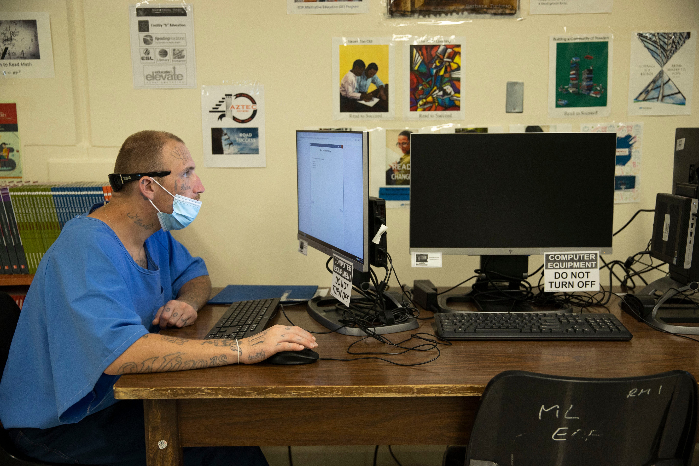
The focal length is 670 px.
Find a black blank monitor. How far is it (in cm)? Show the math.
Pixel: (512, 193)
Endpoints: (411, 194), (612, 190)
Size in pixels = sqrt((612 - 411)^2 + (194 - 190)^2) = 201 px
True size: about 53.4 cm
Depth = focal length * true size / size in pixels = 670 * 53.4 / 201 = 178.0 cm
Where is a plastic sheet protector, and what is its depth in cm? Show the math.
Pixel: (661, 73)
Endpoints: (654, 114), (668, 32)
Size in pixels = sqrt((668 - 654)^2 + (114 - 32)^2) = 83 px
True size: about 26.1 cm
Depth = focal length * true size / size in pixels = 670 * 26.1 / 83 = 210.7 cm
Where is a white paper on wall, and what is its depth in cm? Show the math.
Pixel: (579, 75)
Endpoints: (577, 117), (582, 34)
Size in pixels = sqrt((582 - 577)^2 + (117 - 34)^2) = 83 px
True size: about 25.8 cm
Depth = focal length * true size / size in pixels = 670 * 25.8 / 83 = 208.3 cm
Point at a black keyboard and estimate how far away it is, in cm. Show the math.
Pixel: (530, 326)
Endpoints: (435, 323), (632, 335)
Size in pixels = sqrt((632 - 435)^2 + (335 - 323)^2) = 197 px
True size: about 48.4 cm
Depth = focal length * true size / size in pixels = 670 * 48.4 / 197 = 164.6 cm
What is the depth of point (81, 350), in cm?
146.4
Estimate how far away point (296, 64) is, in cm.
208.5
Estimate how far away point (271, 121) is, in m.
2.11
